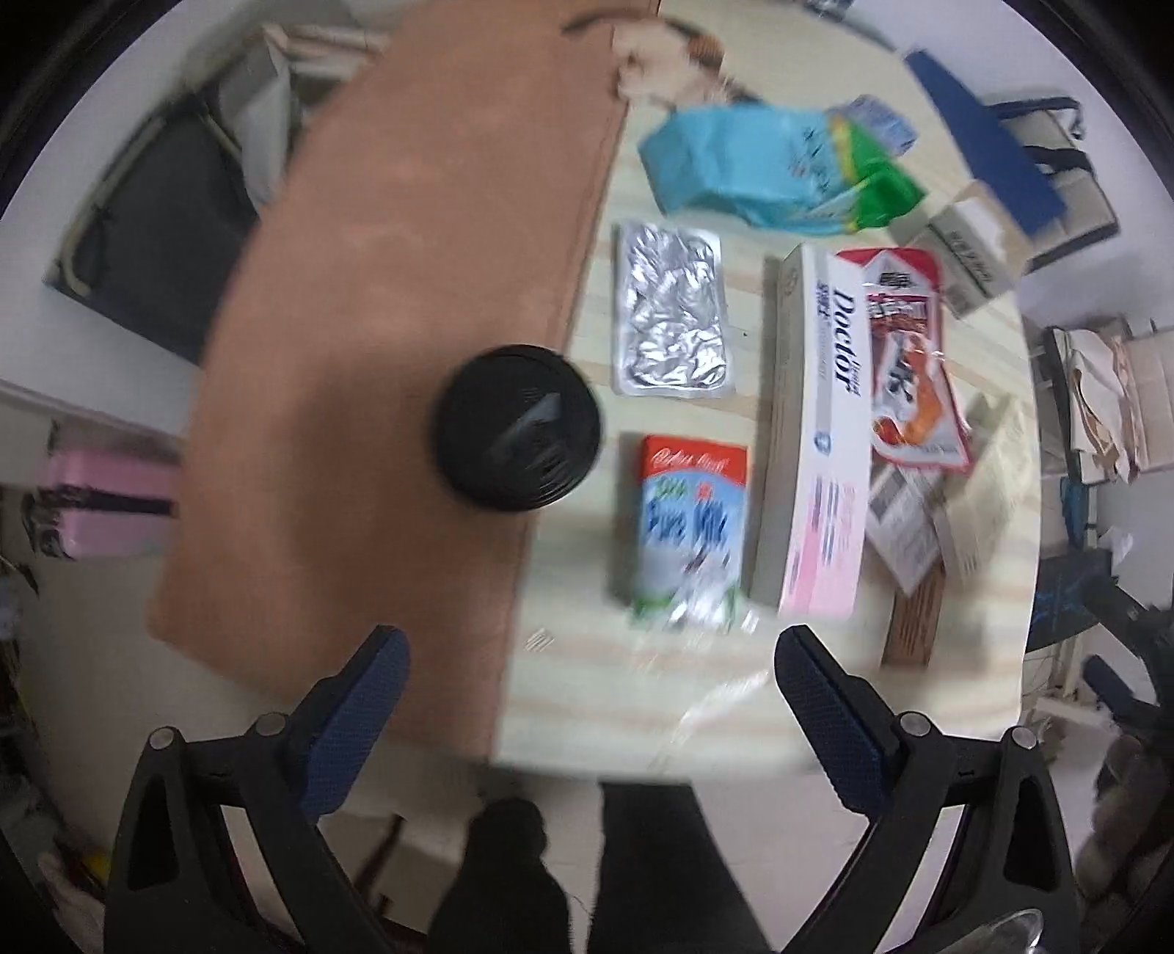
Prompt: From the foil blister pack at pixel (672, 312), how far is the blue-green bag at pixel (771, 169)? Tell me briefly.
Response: About 0.132 metres apart.

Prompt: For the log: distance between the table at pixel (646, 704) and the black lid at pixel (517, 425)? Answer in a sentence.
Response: They're about 0.168 metres apart.

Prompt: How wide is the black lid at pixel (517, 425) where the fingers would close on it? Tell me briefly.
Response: Approximately 0.093 metres.

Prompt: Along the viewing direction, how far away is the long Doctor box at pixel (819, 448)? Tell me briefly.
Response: Around 0.220 metres.

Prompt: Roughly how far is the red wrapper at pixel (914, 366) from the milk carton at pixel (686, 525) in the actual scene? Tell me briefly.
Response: Approximately 0.208 metres.

